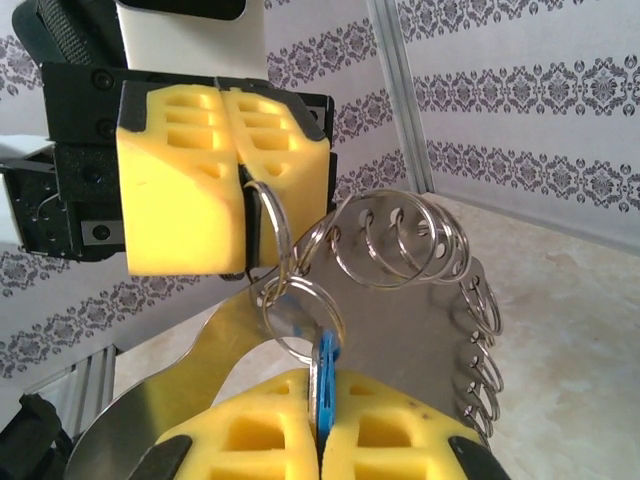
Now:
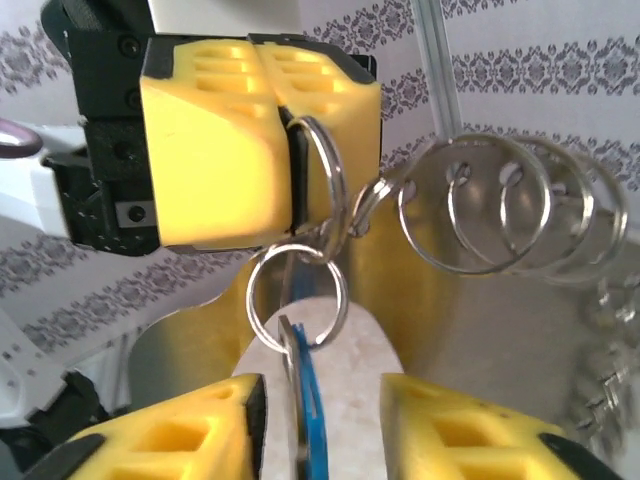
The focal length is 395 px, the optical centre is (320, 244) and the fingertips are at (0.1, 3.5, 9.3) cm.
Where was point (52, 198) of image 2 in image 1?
[3, 205]
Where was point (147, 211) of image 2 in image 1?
[112, 230]
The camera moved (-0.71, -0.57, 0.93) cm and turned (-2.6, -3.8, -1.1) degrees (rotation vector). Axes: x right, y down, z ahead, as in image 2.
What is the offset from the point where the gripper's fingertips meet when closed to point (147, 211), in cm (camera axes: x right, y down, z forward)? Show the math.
Same point in image 1: (112, 230)
Lens distortion: small
Corrected for the turn = (112, 230) rotated by (2.6, 3.8, 1.1) degrees = (144, 209)
Parallax in x = 144 - 147 = -3 px, too small to triangulate
Depth by eye ~ 14.2 cm
Right of the camera = (x - centre x) * depth / focal length = (147 - 320) * 14.2 / 395 = -6.2 cm
Down from the camera = (y - centre y) * depth / focal length = (211 - 244) * 14.2 / 395 = -1.2 cm
Offset = (right, down, depth) - fingertips = (-6.2, -1.2, 14.2) - (0.1, 3.5, 9.3) = (-6.3, -4.7, 4.9) cm
Would closing now pinch that exact spot? no
